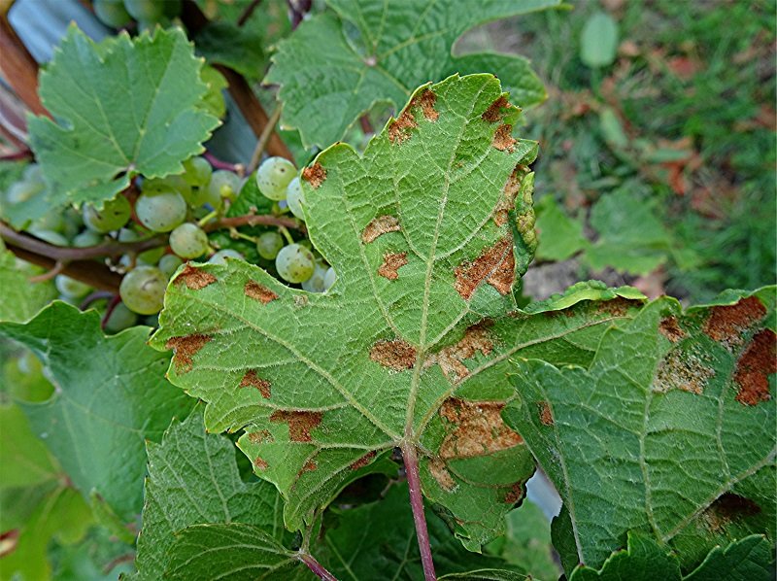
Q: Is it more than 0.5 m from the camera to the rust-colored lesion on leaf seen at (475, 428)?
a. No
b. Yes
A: a
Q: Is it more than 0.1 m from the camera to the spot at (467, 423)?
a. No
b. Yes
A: b
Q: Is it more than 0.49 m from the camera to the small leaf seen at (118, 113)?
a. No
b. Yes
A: a
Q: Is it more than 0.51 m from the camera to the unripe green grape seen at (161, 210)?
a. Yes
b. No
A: b
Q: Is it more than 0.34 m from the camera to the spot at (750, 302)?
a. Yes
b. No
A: b
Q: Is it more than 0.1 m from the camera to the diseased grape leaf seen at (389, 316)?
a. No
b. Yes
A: b
